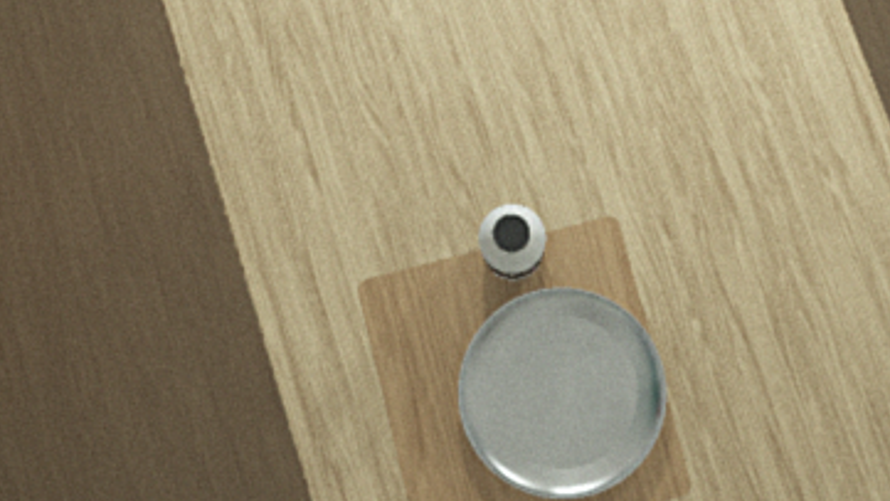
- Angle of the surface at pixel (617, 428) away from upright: 88°
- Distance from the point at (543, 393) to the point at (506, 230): 18.5 centimetres
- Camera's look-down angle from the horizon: 83°
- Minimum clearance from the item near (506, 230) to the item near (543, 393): 1.5 centimetres
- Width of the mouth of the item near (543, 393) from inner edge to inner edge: 17.9 centimetres
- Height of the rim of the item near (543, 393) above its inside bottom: 1.4 centimetres
